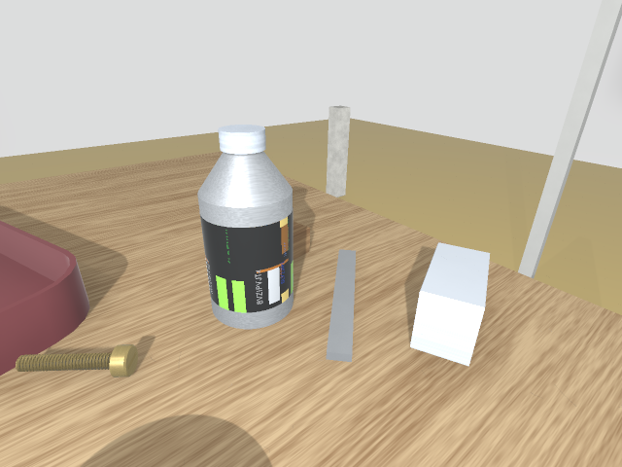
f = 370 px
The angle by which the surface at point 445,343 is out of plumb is 0 deg.
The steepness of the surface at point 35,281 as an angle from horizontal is 0 deg.
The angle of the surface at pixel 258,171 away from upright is 36 deg.
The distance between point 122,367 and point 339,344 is 13.4 cm.
